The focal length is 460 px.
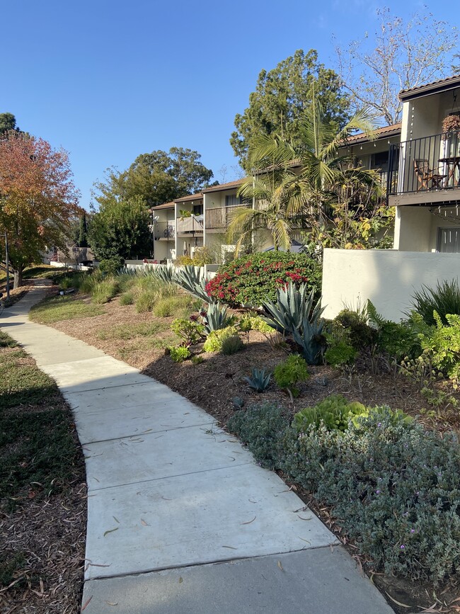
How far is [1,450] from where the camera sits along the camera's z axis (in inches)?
180

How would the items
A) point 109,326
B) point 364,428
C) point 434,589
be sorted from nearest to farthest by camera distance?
1. point 434,589
2. point 364,428
3. point 109,326

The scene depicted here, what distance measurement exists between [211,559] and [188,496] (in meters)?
0.80

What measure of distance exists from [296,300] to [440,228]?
8.02 m

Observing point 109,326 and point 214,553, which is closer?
point 214,553

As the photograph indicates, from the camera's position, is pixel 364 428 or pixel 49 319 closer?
pixel 364 428

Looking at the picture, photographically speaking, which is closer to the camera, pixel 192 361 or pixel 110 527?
pixel 110 527

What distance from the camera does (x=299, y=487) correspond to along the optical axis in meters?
3.72

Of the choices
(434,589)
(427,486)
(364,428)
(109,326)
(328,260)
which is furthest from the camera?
(109,326)

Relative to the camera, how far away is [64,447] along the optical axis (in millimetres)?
4578

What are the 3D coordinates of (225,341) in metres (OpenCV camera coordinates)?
(-0.08, 0.57, 7.55)

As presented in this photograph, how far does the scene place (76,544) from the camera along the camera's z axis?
3121 mm

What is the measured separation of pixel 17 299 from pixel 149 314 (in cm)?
1185

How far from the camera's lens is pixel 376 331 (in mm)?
6121

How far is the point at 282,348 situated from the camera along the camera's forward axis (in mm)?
7168

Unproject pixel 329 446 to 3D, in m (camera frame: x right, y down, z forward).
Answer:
(0.81, 1.13, 3.74)

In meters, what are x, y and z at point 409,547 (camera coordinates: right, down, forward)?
(1.02, 1.37, 2.62)

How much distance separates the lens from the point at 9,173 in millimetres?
22375

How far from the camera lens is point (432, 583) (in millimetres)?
2588

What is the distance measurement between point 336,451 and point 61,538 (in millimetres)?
2117

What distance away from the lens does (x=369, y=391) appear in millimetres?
5262

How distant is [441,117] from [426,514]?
13.1m

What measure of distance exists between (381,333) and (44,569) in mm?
4520
